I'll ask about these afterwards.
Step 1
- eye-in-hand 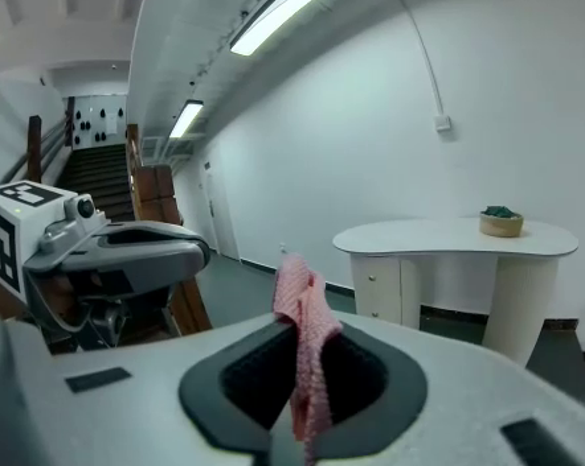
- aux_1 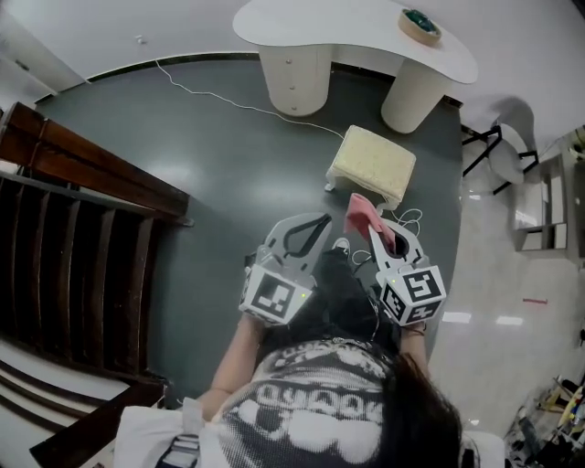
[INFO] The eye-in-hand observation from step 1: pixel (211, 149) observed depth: 319 cm
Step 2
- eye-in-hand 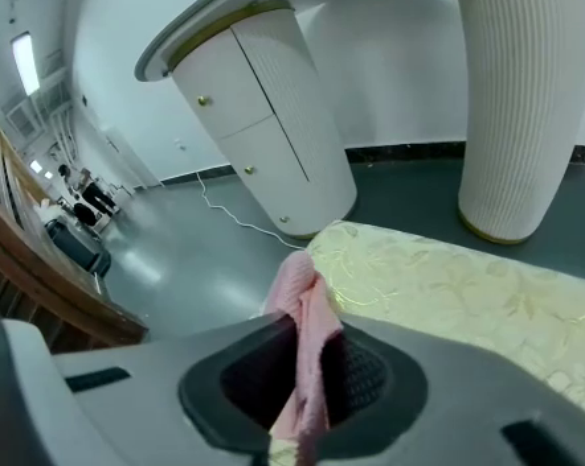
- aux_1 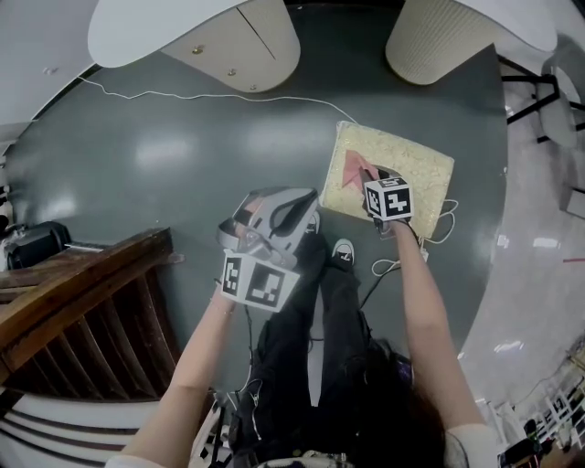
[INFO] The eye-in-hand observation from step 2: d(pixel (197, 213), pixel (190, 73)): 117 cm
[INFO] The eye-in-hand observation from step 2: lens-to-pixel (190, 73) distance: 36 cm
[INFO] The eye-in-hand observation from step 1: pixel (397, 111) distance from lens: 105 cm
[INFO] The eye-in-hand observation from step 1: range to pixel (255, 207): 259 cm
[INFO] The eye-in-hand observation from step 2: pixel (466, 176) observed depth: 43 cm
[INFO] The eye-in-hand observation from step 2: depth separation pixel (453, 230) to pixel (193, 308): 30 cm
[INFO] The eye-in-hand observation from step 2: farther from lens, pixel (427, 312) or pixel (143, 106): pixel (143, 106)
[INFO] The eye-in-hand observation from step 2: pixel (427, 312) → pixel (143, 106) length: 224 cm
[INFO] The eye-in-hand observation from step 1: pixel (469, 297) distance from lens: 104 cm
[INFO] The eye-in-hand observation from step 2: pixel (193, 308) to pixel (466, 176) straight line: 113 cm
